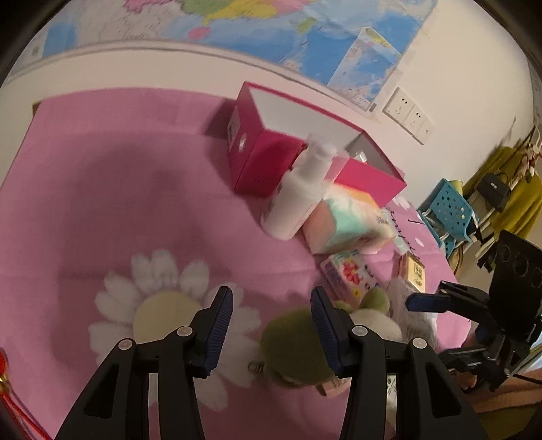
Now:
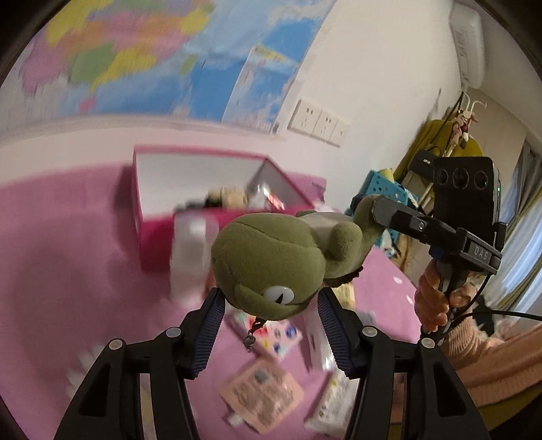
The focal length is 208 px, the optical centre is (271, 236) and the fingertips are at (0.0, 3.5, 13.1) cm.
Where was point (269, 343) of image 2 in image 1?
[359, 294]
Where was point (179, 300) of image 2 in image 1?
[277, 226]
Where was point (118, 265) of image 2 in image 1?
[207, 180]
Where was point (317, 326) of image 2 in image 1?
[398, 291]
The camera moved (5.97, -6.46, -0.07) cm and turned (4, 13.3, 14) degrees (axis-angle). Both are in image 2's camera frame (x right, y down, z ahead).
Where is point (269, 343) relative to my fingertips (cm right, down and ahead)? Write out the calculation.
Same point in image 1: (359, 294)
Lens distortion: too large to triangulate
Depth ≈ 20.8 cm
Right of the camera ≈ -0.3 cm
Down from the camera ≈ 11.8 cm
From the fingertips = (right, down, depth) − fingertips = (-0.3, 11.8, 20.8) − (0.0, 3.5, 13.1) = (-0.3, 8.3, 7.7) cm
Is that point where the fingertips would close? no
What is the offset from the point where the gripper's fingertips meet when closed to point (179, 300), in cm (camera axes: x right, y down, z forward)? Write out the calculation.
Same point in image 1: (277, 226)
Lens distortion: too large to triangulate
Depth ≈ 21.4 cm
Right of the camera ≈ -10.5 cm
Down from the camera ≈ 7.3 cm
From the fingertips = (right, down, depth) − fingertips = (-10.5, 7.3, 21.4) − (0.0, 3.5, 13.1) = (-10.5, 3.8, 8.3) cm
Is that point where the fingertips would close? no
